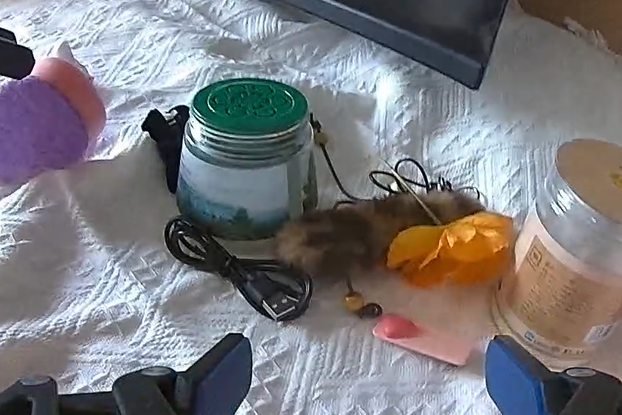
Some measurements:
1. To crop away whatever lies beyond the fluffy purple towel roll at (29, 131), on the side opposite the tall jar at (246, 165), which edge of the image would you trim, left or right?
[1] right [2] left
2
2. Scanning the photo from the right edge inward, does the fluffy purple towel roll show up later than the tall jar?
[1] yes [2] no
1
